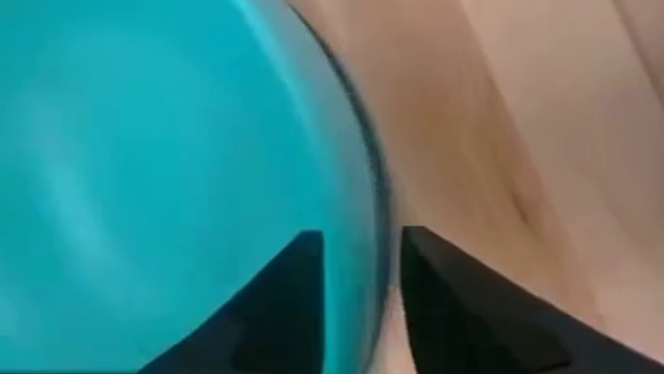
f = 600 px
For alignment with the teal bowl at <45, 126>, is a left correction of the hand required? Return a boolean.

True

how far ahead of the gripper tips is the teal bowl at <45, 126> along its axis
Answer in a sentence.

The gripper's remaining advance to be level with the teal bowl at <45, 126> is 56 mm.

